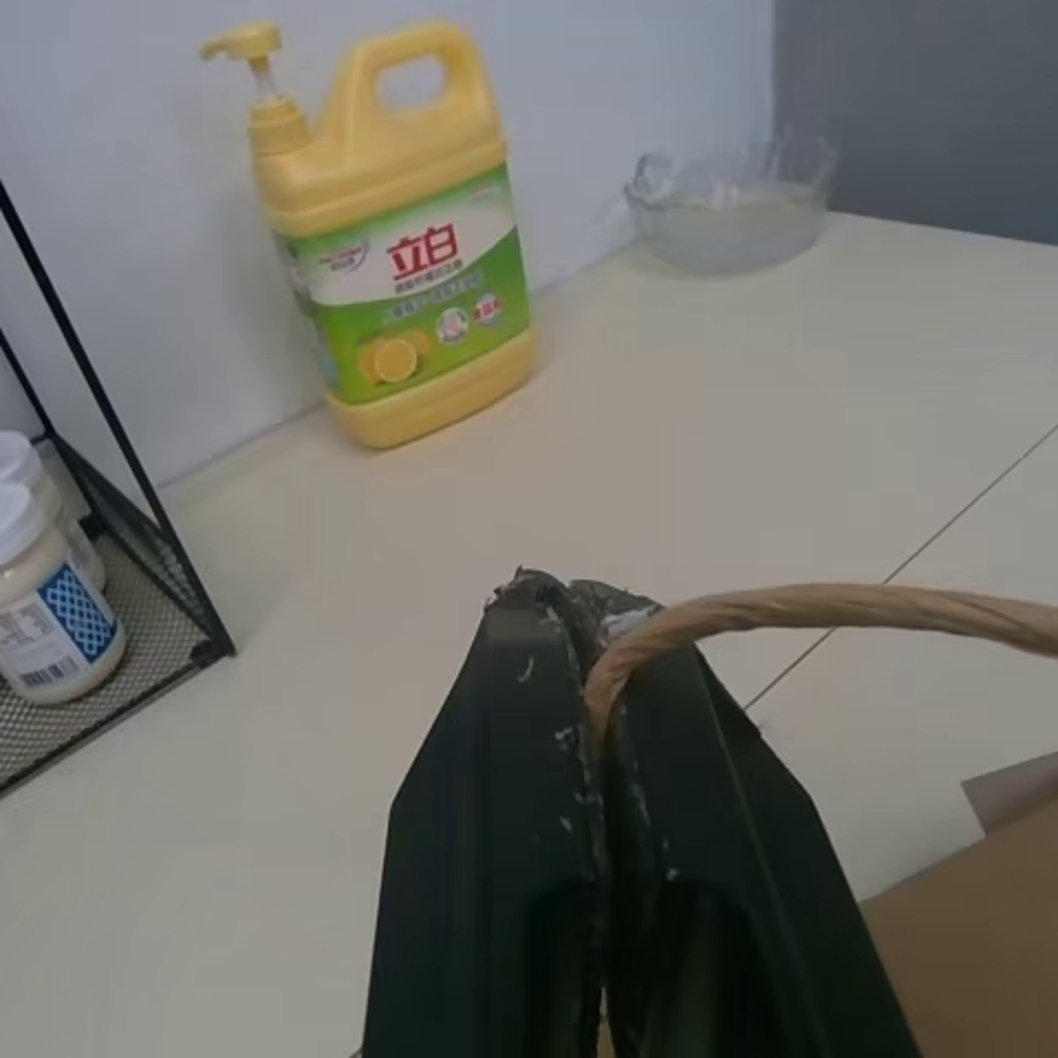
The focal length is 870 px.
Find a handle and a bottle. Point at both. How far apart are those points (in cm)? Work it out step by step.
Handle: at (358, 115), depth ≈ 46.0 cm
Bottle: at (389, 203), depth ≈ 47.9 cm
Gap across the image ≈ 4.3 cm
Depth gap = 47.9 - 46.0 = 1.9 cm
Total distance = sqrt(gap across the image^2 + depth gap^2) = sqrt(4.3^2 + 1.9^2) = 4.7 cm
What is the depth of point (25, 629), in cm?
39.6
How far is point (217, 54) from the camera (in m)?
0.44
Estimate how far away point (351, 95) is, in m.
0.46
